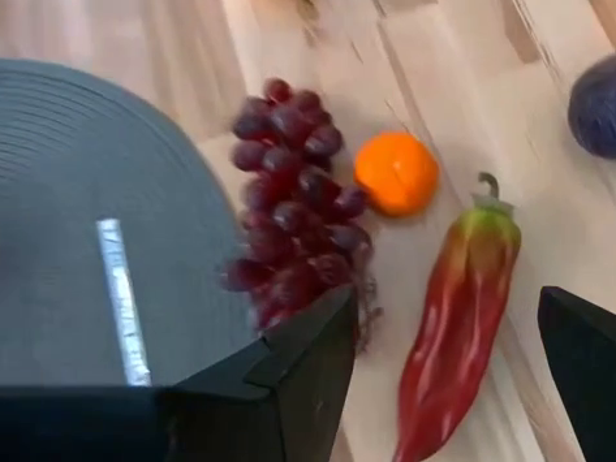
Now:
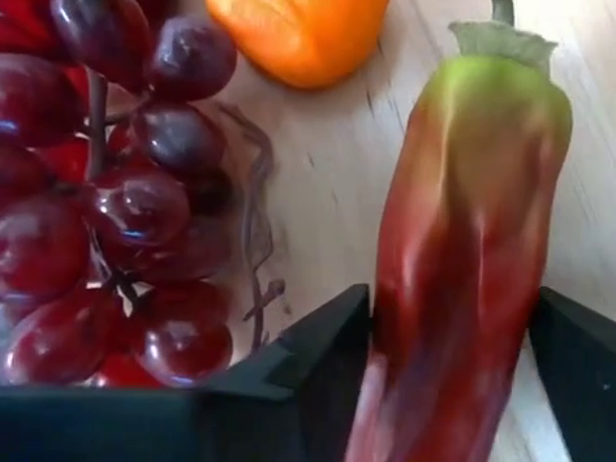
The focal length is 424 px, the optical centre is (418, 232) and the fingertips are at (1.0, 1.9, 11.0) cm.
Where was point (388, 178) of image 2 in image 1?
[433, 259]
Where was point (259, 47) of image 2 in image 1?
[378, 197]
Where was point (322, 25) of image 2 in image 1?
[410, 190]
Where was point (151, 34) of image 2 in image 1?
[335, 192]
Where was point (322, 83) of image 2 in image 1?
[402, 213]
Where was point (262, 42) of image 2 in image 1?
[380, 195]
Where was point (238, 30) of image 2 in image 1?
[371, 190]
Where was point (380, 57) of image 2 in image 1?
[430, 202]
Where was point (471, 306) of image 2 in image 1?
[473, 318]
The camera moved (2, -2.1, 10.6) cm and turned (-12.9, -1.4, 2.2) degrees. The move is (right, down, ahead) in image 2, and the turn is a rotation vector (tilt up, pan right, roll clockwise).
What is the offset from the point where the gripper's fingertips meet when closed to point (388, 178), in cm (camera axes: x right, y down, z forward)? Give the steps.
Same point in image 1: (433, 259)
Lens distortion: small
Corrected for the turn = (433, 259) rotated by (12.9, 1.4, -2.2) degrees = (443, 162)
Shift in x = 443 - 388 = 55 px
Pixels from centre = 443 - 418 = 25 px
Depth = (focal length × move right - pixels from centre × move ahead) / shift = (424 × 2 - 25 × 10.6) / 55 = (848 - 265) / 55 = 583 / 55 = 10.6 cm
Right of the camera = (x - centre x) × depth / focal length = (388 - 418) × 10.6 / 424 = -0.8 cm
Down from the camera = (y - centre y) × depth / focal length = (178 - 232) × 10.6 / 424 = -1.3 cm
Offset = (right, down, depth) - fingertips = (-0.8, -1.3, 10.6) - (1.0, 1.9, 11.0) = (-1.8, -3.2, -0.4) cm
Between the fingers? no
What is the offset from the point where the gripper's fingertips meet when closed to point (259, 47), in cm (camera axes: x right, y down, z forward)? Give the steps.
Same point in image 1: (378, 197)
Lens distortion: small
Corrected for the turn = (378, 197) rotated by (12.9, 1.4, -2.2) degrees = (384, 99)
Shift in x = 384 - 259 = 125 px
Pixels from centre = 384 - 418 = -34 px
Depth = (focal length × move right - pixels from centre × move ahead) / shift = (424 × 2 - (-34) × 10.6) / 125 = (848 - (-360.4)) / 125 = 1208.4 / 125 = 9.7 cm
Right of the camera = (x - centre x) × depth / focal length = (259 - 418) × 9.7 / 424 = -3.6 cm
Down from the camera = (y - centre y) × depth / focal length = (47 - 232) × 9.7 / 424 = -4.2 cm
Offset = (right, down, depth) - fingertips = (-3.6, -4.2, 9.7) - (1.0, 1.9, 11.0) = (-4.6, -6.1, -1.3) cm
Between the fingers? no
